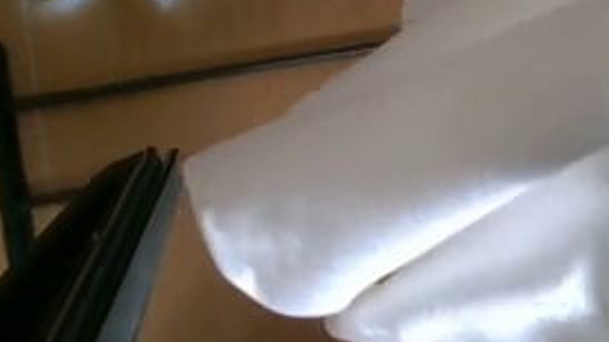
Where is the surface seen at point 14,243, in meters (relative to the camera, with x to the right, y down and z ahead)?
(-0.451, 0.115, 1.194)

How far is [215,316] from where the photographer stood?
119.8 centimetres

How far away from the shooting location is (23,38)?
1282mm

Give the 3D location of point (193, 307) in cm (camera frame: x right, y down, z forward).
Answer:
(-17.8, 22.2, 120.1)

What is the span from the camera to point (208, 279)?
1.206 m

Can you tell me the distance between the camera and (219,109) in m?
1.258

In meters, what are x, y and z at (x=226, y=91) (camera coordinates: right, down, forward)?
(-0.129, -0.134, 1.264)

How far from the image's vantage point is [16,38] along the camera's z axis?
128.2 cm

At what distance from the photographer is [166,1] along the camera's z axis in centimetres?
129.4

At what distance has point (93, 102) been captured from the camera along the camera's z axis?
4.141 feet

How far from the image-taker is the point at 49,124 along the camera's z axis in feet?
4.120

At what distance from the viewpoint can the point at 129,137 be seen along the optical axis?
1.248 metres
